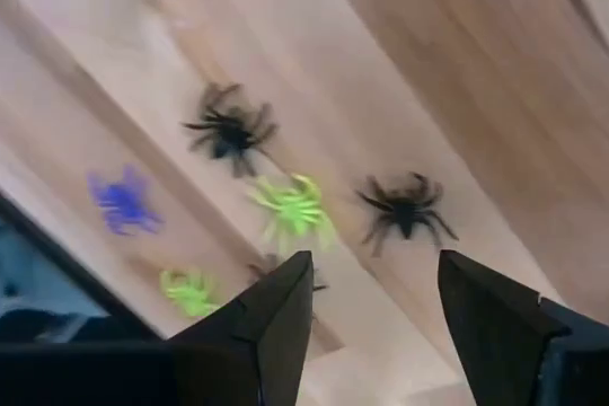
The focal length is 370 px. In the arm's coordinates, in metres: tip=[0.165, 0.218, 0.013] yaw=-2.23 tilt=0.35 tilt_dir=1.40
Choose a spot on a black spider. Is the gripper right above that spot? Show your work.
Black spider: pixel (404, 208)
Going straight down, the gripper lands at: (397, 224)
Error right in the picture ~ 0.002 m
Error up in the picture ~ 0.006 m
Picture right, in the arm's axes = (cos(yaw), sin(yaw)) = (cos(-2.23), sin(-2.23)) = (-0.612, -0.790)
Picture up, in the arm's axes = (-sin(yaw), cos(yaw)) = (0.790, -0.612)
Move = error right * picture right + error up * picture up = 0.002 * (-0.612, -0.790) + 0.006 * (0.790, -0.612) = (0.004, -0.005) m
Target = tip + move = (0.165, 0.218) + (0.004, -0.005) = (0.169, 0.213) m
Length of the move = sqrt(0.004**2 + (-0.005)**2) = 0.006 m
Lined up (within 0.02 m)? 0.006 < 0.02, so yes
